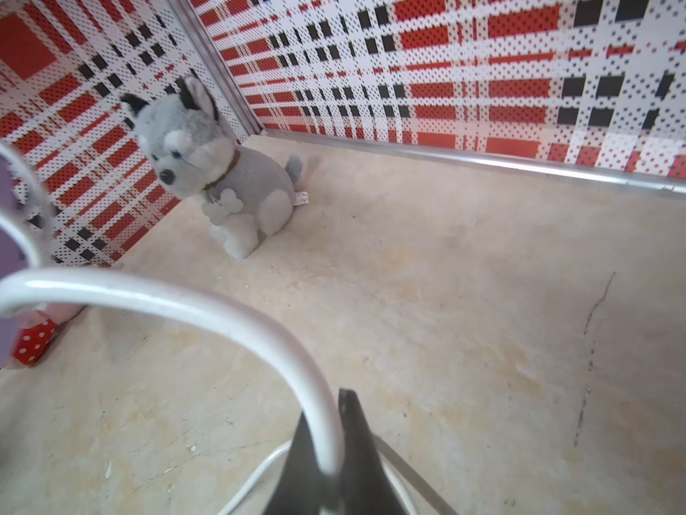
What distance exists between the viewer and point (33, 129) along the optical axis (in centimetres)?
50.3

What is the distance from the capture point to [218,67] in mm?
678

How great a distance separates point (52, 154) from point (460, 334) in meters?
0.769

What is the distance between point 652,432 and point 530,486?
3.40 inches

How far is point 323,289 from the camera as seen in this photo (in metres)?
0.371

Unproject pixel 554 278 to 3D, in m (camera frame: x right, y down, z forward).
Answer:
(0.200, 0.019, 0.285)

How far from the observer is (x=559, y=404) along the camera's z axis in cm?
22.9

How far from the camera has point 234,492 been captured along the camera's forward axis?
0.876 ft

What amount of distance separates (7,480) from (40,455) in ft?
0.163

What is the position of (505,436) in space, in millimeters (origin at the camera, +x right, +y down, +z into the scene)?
(123, 127, 228)

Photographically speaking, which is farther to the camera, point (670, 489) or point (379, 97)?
point (379, 97)

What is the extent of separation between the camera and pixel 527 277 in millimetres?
294

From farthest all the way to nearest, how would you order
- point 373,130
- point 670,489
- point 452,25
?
point 373,130 > point 452,25 > point 670,489

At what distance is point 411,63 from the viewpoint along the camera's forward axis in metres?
0.419

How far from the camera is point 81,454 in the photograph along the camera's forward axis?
34.8 cm

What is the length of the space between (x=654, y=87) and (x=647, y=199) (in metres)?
0.100

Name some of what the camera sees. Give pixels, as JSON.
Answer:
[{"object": "cord", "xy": [181, 303]}]

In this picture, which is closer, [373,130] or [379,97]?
[379,97]
